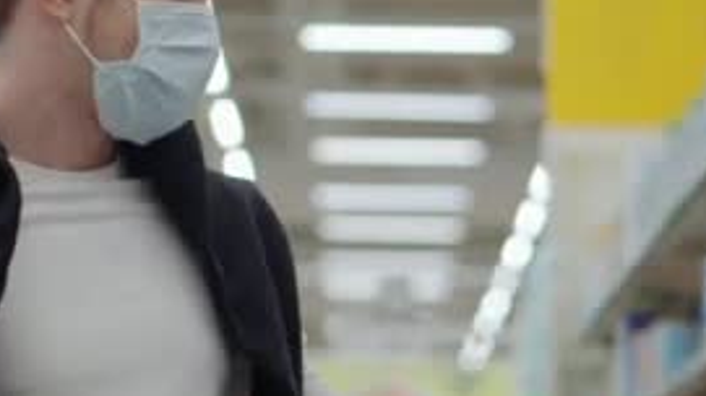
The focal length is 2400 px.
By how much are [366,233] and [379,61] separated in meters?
3.93

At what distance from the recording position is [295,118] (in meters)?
18.5

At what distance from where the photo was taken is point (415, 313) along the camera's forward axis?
2260 cm

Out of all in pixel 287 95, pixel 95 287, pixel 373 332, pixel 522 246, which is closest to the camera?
pixel 95 287

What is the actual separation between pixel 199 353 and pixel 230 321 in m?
0.04

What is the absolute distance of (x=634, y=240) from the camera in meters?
5.63

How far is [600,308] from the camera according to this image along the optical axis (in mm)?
6216

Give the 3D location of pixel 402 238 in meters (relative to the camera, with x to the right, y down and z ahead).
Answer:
(0.44, 0.36, 21.37)

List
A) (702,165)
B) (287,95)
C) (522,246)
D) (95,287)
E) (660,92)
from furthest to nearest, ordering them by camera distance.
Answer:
(522,246)
(287,95)
(660,92)
(702,165)
(95,287)

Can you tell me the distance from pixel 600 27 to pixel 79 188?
191 inches

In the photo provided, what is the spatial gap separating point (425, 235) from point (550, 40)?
14.4 m

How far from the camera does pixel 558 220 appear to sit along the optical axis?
679 cm

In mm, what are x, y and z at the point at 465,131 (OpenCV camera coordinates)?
(884, -524, 18898)

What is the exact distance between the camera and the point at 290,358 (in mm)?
1996

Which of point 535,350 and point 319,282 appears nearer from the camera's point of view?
point 535,350

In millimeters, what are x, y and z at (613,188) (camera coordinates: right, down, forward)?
(733, -26, 6728)

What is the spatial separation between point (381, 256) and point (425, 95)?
5.84m

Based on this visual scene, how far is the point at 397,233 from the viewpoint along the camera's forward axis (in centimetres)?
2112

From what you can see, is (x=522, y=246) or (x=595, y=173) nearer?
(x=595, y=173)

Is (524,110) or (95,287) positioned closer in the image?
(95,287)

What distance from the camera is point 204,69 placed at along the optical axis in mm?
2050

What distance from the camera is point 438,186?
18.9 m

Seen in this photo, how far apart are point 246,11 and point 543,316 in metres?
10.1
